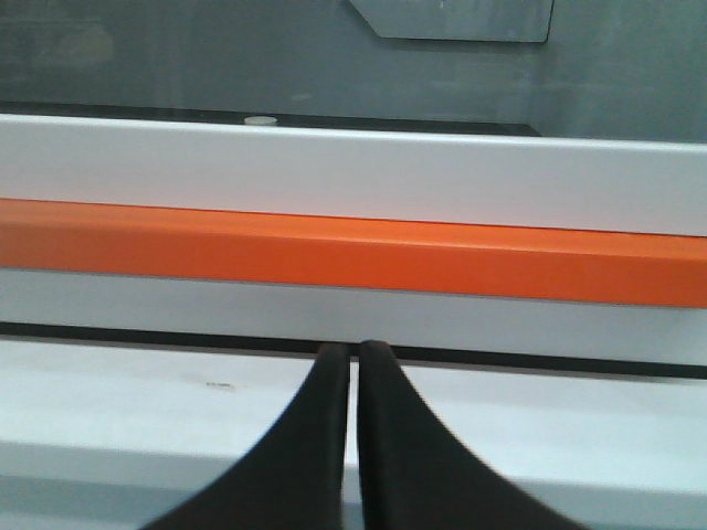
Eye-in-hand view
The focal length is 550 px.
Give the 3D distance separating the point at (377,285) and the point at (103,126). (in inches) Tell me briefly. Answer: The 3D distance between the point at (377,285) and the point at (103,126) comes to 5.5 inches.
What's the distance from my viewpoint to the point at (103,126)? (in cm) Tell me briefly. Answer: The distance from the camera to the point at (103,126) is 24.0 centimetres.
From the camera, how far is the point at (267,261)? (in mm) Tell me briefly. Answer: The camera sees the point at (267,261) at a depth of 239 millimetres.
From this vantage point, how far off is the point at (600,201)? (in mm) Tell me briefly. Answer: The range from the camera to the point at (600,201) is 239 millimetres.
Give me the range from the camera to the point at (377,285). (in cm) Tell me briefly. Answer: The z-distance from the camera to the point at (377,285) is 23.9 centimetres.
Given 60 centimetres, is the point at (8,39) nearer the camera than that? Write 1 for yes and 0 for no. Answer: 0
